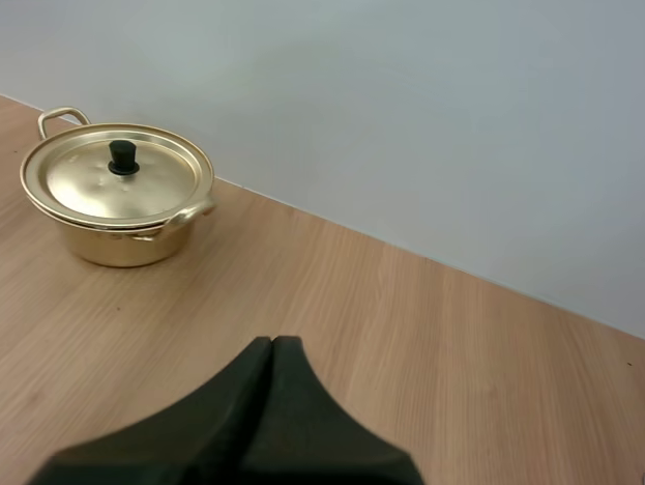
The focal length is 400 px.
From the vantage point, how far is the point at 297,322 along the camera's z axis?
15.90 inches

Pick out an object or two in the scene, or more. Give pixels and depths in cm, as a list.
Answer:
- pot (117, 198): 36.2 cm

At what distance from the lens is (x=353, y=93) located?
1.394 feet

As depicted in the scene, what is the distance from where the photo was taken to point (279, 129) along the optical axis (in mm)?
474

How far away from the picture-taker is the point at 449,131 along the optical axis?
0.422 metres

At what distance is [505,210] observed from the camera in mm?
460

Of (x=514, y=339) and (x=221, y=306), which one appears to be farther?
(x=514, y=339)

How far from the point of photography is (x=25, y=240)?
393 mm

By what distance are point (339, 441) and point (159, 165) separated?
1.323 ft

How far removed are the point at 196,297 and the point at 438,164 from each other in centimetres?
29.6

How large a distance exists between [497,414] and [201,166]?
38.7cm

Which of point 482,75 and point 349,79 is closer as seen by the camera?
point 482,75

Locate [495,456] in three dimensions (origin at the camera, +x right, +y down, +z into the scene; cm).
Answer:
(15.3, 18.9, 35.1)

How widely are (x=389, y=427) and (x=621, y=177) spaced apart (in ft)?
1.112

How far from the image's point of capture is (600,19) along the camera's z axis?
1.085 feet

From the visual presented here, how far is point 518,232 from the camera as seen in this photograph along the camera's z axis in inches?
18.66

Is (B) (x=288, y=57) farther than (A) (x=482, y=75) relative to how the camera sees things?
Yes

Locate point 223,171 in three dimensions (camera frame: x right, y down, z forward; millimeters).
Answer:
(-132, -95, 535)
